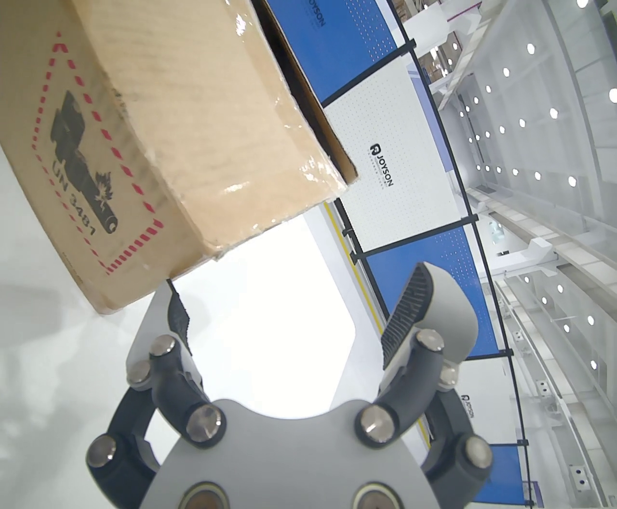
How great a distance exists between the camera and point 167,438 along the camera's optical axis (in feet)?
0.640

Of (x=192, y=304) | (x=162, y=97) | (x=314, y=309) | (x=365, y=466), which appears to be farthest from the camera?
(x=314, y=309)

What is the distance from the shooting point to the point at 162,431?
0.195 m

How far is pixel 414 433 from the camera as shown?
2.401 m

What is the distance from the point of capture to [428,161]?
1988 millimetres

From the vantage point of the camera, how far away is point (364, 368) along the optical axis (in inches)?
76.44

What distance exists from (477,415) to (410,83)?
3598mm

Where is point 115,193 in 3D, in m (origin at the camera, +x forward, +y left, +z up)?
(0.109, 0.087, 0.030)

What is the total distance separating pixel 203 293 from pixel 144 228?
0.551 feet

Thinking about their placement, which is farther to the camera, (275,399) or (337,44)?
(337,44)

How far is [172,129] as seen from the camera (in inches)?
3.98

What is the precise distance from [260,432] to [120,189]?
116 mm

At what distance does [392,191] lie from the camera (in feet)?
7.268

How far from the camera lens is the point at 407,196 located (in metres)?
2.171

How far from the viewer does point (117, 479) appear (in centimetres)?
5.7

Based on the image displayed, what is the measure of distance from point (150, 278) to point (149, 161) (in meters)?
0.069

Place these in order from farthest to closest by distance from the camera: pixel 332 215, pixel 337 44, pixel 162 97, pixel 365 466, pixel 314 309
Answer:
pixel 332 215 > pixel 337 44 > pixel 314 309 > pixel 162 97 > pixel 365 466

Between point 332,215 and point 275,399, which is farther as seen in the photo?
point 332,215

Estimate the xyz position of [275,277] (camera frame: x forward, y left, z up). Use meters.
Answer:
(0.373, 0.037, -0.036)

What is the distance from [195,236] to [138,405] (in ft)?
0.204

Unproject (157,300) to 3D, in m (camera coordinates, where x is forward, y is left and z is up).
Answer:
(0.099, 0.060, -0.019)

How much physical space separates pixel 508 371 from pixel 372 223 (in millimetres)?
2124

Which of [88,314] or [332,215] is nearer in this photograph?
[88,314]
